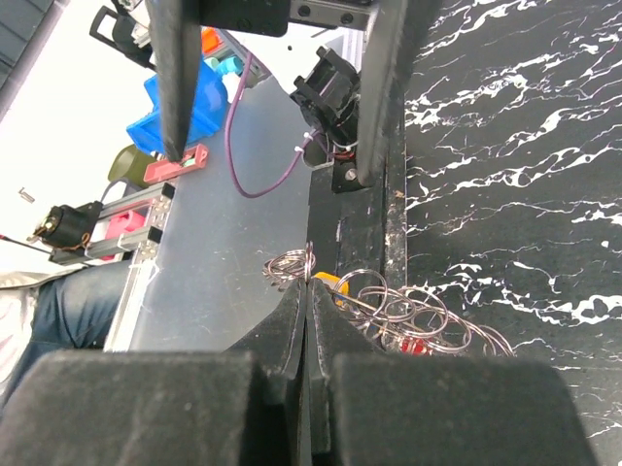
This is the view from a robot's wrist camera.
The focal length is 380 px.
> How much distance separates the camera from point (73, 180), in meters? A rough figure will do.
2.29
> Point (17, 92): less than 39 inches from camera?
no
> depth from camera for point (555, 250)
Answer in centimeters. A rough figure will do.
38
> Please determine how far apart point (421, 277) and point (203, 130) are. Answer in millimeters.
618
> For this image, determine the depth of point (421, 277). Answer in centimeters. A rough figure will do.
44
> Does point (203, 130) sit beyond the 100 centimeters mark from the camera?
no
